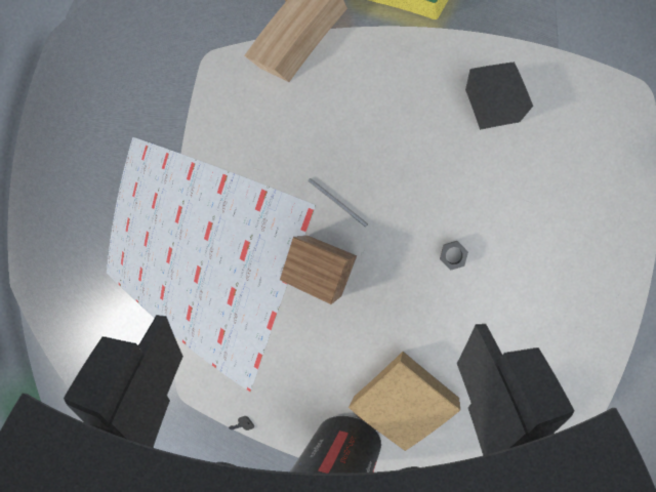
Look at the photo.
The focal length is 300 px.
How much is the distance from the cube at column 497, row 94 to the block at column 317, row 268?

18.0 cm

Depth estimate for the can at column 340, row 448, please.

19.9 cm

What's the camera's distance to the cube at column 497, row 94?

15.8 cm

Taking depth into account, what's the distance between the can at column 340, row 448 and the nut at column 459, row 261?

17.5 cm

